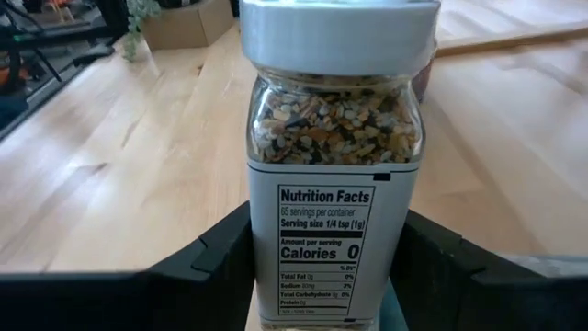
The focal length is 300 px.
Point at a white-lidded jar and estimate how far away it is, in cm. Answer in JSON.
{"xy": [337, 53], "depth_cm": 5.6}
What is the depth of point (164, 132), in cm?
27.2
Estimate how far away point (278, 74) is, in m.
0.062
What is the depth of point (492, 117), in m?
0.228
